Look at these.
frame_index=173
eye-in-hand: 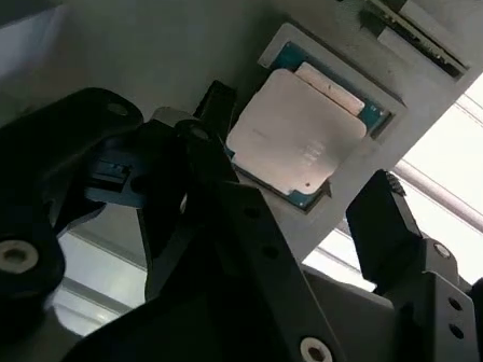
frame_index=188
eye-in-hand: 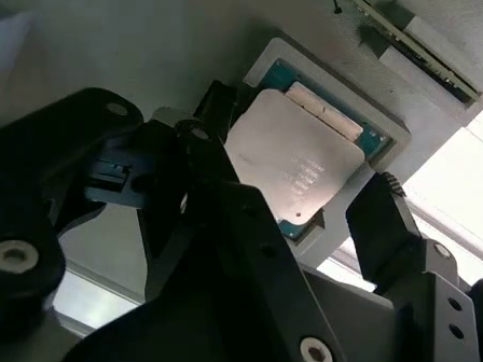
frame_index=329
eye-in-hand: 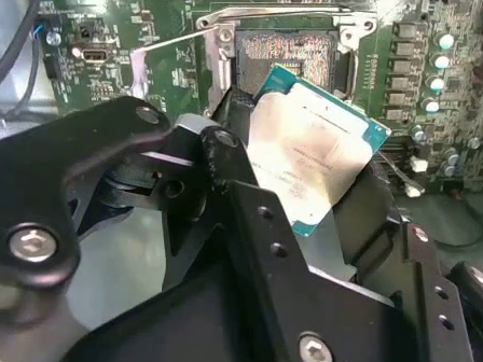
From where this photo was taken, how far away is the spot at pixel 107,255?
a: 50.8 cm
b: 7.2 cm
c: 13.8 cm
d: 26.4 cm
d
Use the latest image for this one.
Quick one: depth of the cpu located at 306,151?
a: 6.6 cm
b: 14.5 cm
b
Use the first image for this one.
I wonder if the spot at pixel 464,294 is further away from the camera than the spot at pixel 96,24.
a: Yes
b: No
b
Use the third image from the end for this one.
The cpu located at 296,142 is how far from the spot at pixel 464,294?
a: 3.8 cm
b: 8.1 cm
b
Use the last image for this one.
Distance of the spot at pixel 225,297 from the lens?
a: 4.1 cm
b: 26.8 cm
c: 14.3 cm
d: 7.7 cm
d
